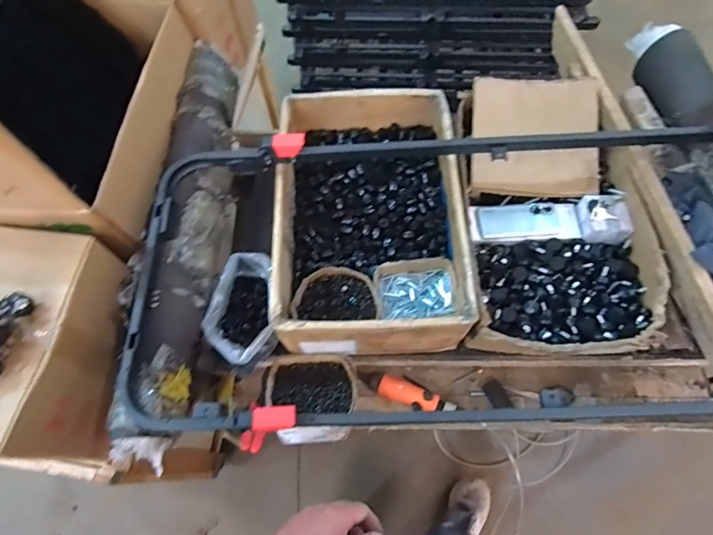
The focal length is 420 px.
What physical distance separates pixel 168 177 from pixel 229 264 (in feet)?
0.632

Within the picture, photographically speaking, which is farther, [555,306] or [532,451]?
[532,451]

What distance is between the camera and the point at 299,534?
1.600 feet

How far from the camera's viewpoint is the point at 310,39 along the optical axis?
1515 mm

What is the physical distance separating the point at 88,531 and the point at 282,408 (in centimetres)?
124.5

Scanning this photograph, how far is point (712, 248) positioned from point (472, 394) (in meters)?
0.480

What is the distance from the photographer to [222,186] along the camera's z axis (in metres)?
0.862

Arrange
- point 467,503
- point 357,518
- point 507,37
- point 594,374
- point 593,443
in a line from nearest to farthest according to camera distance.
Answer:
point 357,518 → point 467,503 → point 594,374 → point 593,443 → point 507,37

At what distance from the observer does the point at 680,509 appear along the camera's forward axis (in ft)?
4.505

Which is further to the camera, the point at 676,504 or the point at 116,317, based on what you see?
the point at 676,504

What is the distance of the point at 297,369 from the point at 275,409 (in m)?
0.261

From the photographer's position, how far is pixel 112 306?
753 mm

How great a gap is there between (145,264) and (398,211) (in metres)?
0.500

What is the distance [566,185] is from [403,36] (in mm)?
998

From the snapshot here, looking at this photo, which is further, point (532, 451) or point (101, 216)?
point (532, 451)

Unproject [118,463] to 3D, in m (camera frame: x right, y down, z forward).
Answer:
(-0.451, 0.372, 0.796)

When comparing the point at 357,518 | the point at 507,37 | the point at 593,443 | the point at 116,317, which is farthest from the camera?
the point at 507,37

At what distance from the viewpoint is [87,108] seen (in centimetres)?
85.1

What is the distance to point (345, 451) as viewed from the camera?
1.354 meters

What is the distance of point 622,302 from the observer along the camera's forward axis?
77.7 cm

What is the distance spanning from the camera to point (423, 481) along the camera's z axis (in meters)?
1.336

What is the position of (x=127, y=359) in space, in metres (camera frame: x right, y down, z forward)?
(-0.346, 0.139, 0.636)

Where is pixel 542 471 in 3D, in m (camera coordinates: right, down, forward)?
(0.587, 0.641, 1.324)
